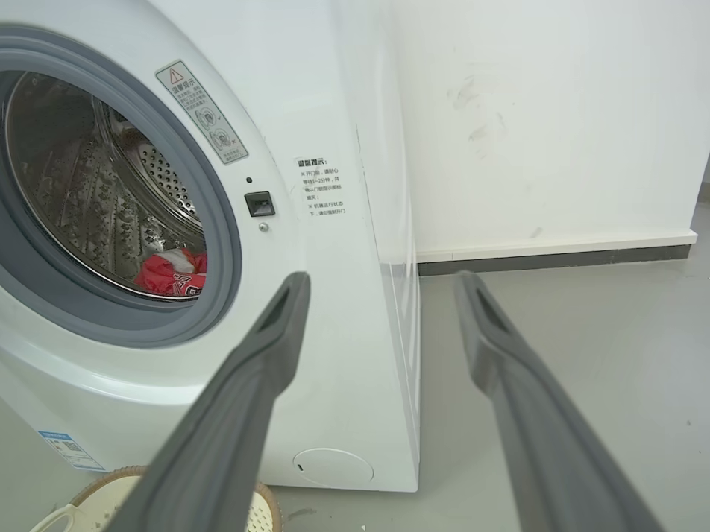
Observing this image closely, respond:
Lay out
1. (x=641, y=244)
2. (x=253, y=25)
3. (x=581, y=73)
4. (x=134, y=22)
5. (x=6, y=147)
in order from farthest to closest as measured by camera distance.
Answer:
(x=641, y=244) → (x=581, y=73) → (x=6, y=147) → (x=134, y=22) → (x=253, y=25)

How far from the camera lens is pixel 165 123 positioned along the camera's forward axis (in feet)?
0.988

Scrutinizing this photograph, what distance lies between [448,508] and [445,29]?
848 millimetres

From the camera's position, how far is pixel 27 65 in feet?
0.961

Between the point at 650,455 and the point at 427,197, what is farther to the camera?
the point at 427,197

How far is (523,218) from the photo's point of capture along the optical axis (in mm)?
887

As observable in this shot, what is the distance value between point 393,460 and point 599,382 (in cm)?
42.5

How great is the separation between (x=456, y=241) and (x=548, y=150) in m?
0.307

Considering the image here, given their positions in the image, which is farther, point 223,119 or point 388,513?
point 388,513

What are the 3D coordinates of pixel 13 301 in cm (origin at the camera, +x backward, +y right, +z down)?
(-46.1, -42.3, 4.4)

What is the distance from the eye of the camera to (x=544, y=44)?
26.82 inches

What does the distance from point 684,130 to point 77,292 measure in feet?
3.712

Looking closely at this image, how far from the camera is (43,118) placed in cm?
55.8

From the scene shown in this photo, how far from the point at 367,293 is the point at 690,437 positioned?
595 millimetres

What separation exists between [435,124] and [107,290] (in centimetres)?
69.7

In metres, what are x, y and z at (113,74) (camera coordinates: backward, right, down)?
(-0.287, -0.188, -0.150)

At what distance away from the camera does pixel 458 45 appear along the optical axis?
2.351ft

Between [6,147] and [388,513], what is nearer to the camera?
[6,147]

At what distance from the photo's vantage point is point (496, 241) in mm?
936

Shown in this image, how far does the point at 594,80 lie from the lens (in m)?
0.695

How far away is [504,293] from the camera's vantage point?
35.51 inches

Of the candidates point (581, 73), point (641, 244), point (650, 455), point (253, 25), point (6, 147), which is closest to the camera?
point (253, 25)

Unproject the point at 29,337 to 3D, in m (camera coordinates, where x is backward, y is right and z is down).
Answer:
(-0.493, -0.431, 0.094)
